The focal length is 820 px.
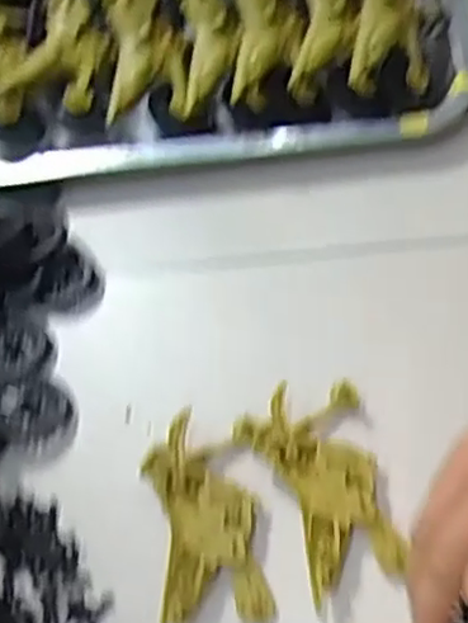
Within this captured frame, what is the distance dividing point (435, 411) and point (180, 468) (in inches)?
6.18

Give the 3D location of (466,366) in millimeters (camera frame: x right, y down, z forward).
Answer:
(129, 30, 441)

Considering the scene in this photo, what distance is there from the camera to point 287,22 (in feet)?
1.577

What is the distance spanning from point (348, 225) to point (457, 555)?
21.2 centimetres

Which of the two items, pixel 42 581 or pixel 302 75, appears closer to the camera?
pixel 42 581

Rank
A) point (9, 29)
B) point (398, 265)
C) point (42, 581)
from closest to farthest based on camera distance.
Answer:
point (42, 581) < point (398, 265) < point (9, 29)

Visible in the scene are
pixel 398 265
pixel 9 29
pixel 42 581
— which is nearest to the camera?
pixel 42 581

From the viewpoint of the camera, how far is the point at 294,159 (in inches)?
18.26

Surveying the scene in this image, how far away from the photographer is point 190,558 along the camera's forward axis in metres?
0.347

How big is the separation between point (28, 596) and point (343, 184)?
0.858 ft

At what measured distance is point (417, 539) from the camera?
11.37 inches

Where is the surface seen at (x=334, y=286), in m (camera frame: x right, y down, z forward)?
(0.054, -0.013, 0.438)

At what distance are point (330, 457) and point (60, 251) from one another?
18.9 centimetres

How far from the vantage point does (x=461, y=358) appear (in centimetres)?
44.1

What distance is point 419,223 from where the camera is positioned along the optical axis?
1.431 feet

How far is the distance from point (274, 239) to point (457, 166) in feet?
0.366

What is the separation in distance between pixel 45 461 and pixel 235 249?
0.147 metres

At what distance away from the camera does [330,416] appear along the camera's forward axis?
0.376 m

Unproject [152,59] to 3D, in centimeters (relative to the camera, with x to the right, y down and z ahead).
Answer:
(-4.1, -13.4, 48.2)

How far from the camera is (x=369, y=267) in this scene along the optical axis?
434 millimetres

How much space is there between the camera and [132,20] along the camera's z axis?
0.491m

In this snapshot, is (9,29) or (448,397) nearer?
(448,397)
